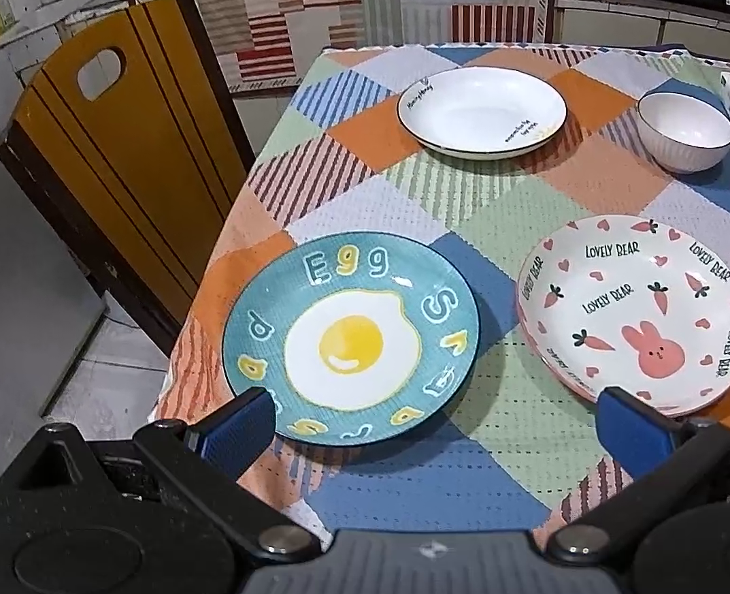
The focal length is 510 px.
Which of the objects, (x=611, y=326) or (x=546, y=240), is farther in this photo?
(x=546, y=240)

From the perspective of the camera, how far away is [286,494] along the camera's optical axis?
1.111 ft

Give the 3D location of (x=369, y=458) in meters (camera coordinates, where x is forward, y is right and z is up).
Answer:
(0.353, 0.002, -0.116)

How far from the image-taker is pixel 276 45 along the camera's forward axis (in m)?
1.507

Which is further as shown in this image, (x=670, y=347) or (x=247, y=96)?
(x=247, y=96)

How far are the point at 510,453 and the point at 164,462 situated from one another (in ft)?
0.977

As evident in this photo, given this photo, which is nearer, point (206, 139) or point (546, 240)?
point (546, 240)

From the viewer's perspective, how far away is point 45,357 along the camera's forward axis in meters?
1.311

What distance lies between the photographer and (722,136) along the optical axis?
45.6 centimetres

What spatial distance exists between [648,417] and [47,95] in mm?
653

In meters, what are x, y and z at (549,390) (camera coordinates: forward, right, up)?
(0.364, 0.138, -0.073)

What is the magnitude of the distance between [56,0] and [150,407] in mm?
1953

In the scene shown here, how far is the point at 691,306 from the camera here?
0.374 metres

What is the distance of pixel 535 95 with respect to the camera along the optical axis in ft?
1.915

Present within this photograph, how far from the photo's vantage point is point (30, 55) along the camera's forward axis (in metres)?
1.593

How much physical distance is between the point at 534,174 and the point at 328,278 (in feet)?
0.841

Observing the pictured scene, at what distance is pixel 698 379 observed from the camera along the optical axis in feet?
1.070

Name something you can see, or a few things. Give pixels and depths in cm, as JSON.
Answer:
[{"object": "wooden chair", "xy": [111, 138], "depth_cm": 59.9}, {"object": "pink rabbit plate", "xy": [635, 305], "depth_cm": 38.6}, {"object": "plain white plate", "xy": [482, 111], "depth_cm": 60.0}, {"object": "teal egg plate", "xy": [351, 345], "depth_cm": 40.8}]
